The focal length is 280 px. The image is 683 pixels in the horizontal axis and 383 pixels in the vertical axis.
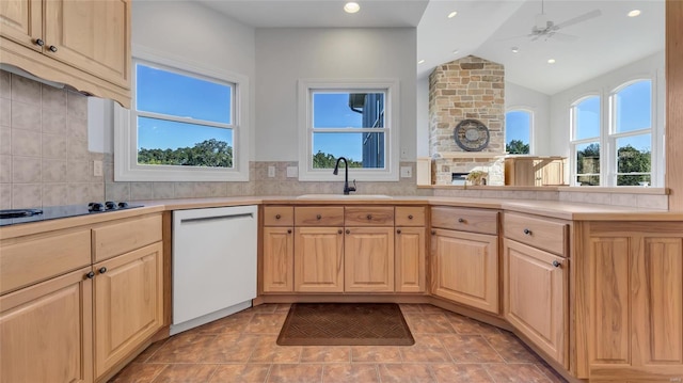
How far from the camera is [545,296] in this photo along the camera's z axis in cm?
146

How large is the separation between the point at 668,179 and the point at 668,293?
1.84 ft

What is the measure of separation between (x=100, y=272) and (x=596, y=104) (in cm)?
927

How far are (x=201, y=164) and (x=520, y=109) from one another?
8.52 m

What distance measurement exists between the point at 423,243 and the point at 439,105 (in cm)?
531

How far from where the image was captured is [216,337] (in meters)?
1.80

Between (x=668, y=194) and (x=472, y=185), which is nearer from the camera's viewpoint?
(x=668, y=194)

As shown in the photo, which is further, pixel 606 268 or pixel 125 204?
pixel 125 204

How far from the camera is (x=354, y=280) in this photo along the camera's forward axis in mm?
2201

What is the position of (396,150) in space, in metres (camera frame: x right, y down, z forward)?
(0.55, -0.40, 2.78)

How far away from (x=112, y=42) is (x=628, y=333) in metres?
2.96

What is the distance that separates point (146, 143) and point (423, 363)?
2498 millimetres

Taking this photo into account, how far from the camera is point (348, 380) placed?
1.41m

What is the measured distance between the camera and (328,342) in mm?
1740

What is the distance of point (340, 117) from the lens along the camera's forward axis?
290 centimetres

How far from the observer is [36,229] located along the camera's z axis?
0.97 meters

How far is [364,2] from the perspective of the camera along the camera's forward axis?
95.5 inches

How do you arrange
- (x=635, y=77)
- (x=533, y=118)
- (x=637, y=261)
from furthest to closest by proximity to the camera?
(x=533, y=118) → (x=635, y=77) → (x=637, y=261)

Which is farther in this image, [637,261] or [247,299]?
[247,299]

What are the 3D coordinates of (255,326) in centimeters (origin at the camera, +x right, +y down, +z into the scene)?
(-60, 94, 193)

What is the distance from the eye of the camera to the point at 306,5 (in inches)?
96.5

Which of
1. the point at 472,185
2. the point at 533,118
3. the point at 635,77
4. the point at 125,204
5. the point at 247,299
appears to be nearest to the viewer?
the point at 125,204

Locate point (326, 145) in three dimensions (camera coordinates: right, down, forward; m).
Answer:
(-0.16, -0.48, 2.89)
